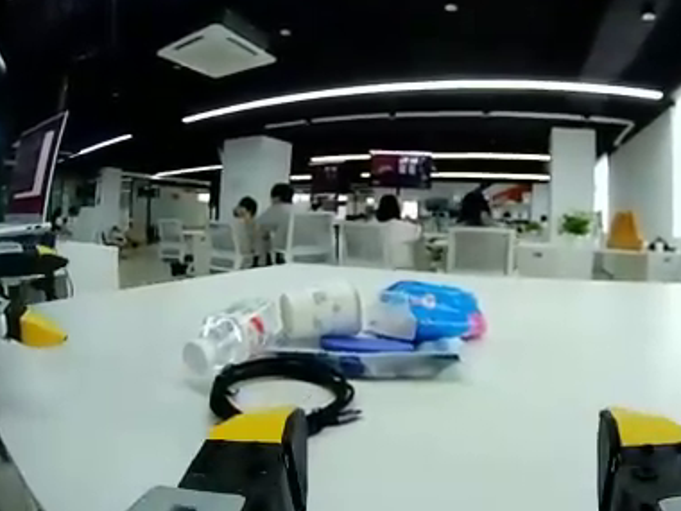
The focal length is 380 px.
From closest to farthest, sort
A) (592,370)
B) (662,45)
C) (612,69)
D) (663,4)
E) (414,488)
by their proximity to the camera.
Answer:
(414,488) < (592,370) < (663,4) < (662,45) < (612,69)

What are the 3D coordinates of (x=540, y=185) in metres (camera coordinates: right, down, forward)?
(2.962, -1.064, 5.074)

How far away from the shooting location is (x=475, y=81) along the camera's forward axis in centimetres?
422.2

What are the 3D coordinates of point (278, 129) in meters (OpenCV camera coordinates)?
(-1.070, -1.985, 5.898)

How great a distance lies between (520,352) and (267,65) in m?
4.866

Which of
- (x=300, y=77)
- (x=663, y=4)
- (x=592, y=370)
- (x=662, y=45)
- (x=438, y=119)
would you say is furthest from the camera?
(x=438, y=119)

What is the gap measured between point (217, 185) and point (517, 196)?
474.8 centimetres

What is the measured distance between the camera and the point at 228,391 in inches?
12.45

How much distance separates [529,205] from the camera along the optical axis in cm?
508.7

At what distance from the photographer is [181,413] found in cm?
28.8

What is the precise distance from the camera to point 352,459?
0.770ft

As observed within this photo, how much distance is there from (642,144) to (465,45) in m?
3.310

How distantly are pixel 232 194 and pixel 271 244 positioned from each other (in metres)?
2.055

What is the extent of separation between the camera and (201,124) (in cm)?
571.9

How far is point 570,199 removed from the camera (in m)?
4.842

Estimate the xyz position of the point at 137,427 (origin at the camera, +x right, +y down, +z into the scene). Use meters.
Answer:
(-0.173, 0.134, 0.253)

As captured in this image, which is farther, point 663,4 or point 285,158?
point 285,158

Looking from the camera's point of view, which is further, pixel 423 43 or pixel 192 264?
pixel 192 264

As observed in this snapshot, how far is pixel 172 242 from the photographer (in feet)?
16.064

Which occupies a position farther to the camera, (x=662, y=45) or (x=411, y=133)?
(x=411, y=133)

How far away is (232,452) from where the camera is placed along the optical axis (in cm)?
8.3

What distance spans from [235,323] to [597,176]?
637.3 centimetres

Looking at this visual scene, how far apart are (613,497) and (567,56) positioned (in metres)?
4.742
